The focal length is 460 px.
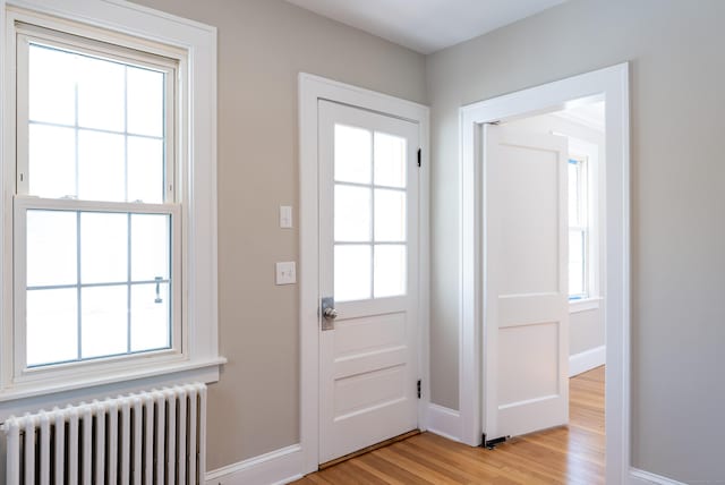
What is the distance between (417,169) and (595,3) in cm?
137

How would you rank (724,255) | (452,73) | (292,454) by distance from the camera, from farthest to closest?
1. (452,73)
2. (292,454)
3. (724,255)

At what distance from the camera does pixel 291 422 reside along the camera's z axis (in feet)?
8.36

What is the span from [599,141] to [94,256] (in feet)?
16.1

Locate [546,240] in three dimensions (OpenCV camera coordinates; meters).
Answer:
(1.28, -0.01, 3.23)

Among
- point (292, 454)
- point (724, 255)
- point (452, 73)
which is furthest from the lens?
point (452, 73)

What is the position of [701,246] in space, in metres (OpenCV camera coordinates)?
(1.51, 0.02, 2.07)

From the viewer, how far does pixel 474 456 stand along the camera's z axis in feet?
9.27

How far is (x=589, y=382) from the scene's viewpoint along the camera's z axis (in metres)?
4.34

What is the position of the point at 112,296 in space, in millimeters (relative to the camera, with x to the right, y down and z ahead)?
(-1080, 233, 2010)

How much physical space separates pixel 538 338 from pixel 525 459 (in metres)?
0.80

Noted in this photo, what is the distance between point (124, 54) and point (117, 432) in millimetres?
1589

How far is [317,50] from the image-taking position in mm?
2674

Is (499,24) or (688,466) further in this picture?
(499,24)

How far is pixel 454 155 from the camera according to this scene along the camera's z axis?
122 inches

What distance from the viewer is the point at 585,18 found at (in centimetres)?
246

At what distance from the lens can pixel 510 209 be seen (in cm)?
307

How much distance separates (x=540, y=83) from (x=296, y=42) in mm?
1404

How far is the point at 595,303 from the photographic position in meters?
4.86

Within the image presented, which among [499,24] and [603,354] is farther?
[603,354]

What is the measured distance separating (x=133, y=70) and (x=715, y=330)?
2816 millimetres

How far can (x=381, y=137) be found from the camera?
3010 mm
